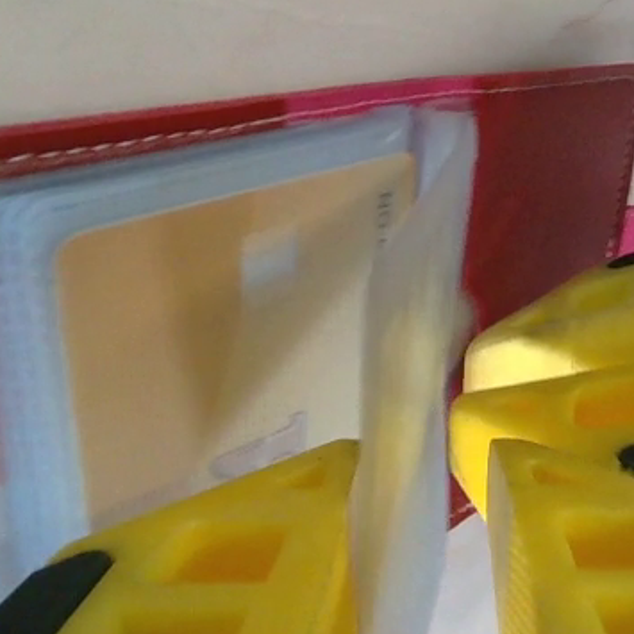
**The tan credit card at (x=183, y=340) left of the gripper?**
Yes

